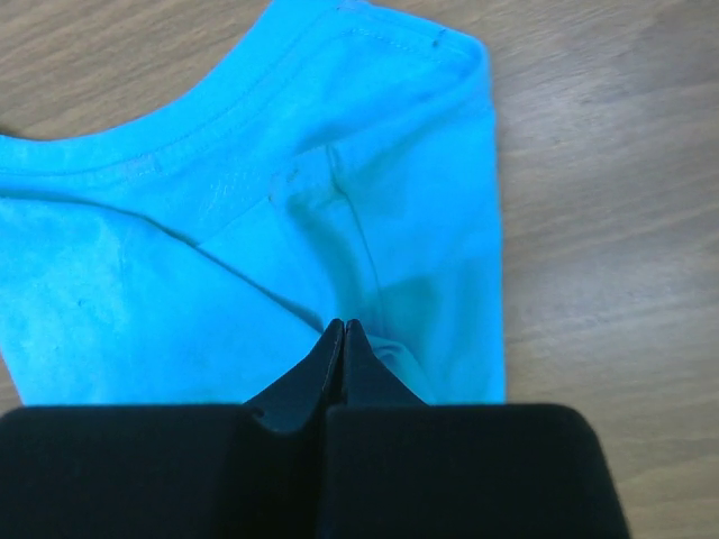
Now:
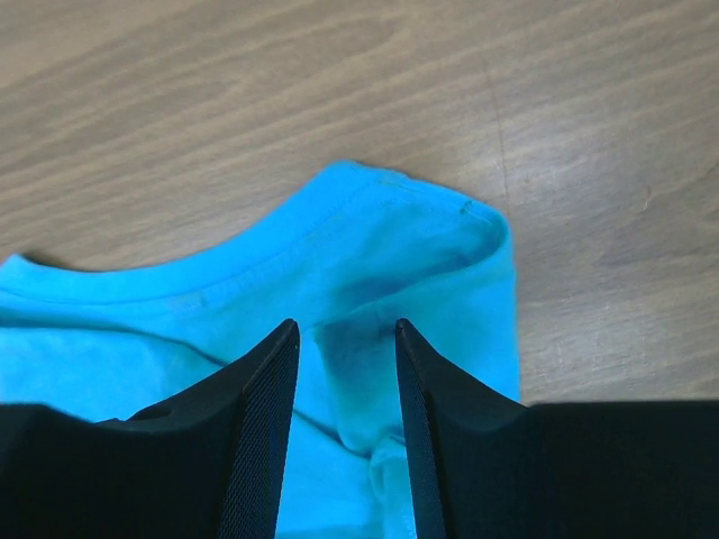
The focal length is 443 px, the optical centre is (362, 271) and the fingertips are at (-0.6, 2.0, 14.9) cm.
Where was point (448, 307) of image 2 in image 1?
[414, 149]
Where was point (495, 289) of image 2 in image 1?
[470, 127]
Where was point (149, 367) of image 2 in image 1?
[106, 241]
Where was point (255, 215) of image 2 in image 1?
[204, 63]
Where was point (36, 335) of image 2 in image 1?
out of view
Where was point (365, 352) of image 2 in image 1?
[324, 210]
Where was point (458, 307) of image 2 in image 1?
[425, 148]
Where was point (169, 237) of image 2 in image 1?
[114, 96]
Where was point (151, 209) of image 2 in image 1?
[93, 65]
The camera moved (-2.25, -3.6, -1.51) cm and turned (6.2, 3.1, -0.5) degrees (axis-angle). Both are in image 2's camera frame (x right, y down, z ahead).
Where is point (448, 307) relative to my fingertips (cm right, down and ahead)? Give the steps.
Match in image 1: (414, 149)
Lens distortion: small
Without the rotation = (414, 149) rotated by (-6.2, -3.1, 0.5) degrees = (390, 200)
Disparity in y = 200 - 307 = -107 px
Pixels from centre = 200 - 271 = -71 px
Depth = (focal length * move down - pixels from centre * move ahead) / disparity = (443 * (-3.6) - (-71) * (-1.51)) / (-107) = (-1594.8 - 107.21) / (-107) = -1702.01 / (-107) = 15.9 cm
Right of the camera = (x - centre x) * depth / focal length = (448 - 362) * 15.9 / 443 = 3.1 cm
Down from the camera = (y - centre y) * depth / focal length = (307 - 271) * 15.9 / 443 = 1.3 cm
From the fingertips = (right, down, depth) - fingertips = (3.1, 1.3, 15.9) - (-0.6, 2.0, 14.9) = (3.7, -0.7, 1.0) cm
Would closing now pinch that exact spot? maybe
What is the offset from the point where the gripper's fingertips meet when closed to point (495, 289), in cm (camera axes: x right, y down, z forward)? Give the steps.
Match in image 1: (470, 127)
Lens distortion: small
Without the rotation = (470, 127) rotated by (-6.2, -3.1, 0.5) degrees = (443, 181)
Disparity in y = 181 - 289 = -108 px
Pixels from centre = 181 - 271 = -90 px
Depth = (focal length * move down - pixels from centre * move ahead) / disparity = (443 * (-3.6) - (-90) * (-1.51)) / (-108) = (-1594.8 - 135.9) / (-108) = -1730.7 / (-108) = 16.0 cm
Right of the camera = (x - centre x) * depth / focal length = (495 - 362) * 16.0 / 443 = 4.8 cm
Down from the camera = (y - centre y) * depth / focal length = (289 - 271) * 16.0 / 443 = 0.7 cm
From the fingertips = (right, down, depth) - fingertips = (4.8, 0.7, 16.0) - (-0.6, 2.0, 14.9) = (5.4, -1.3, 1.1) cm
Would closing now pinch that exact spot? no
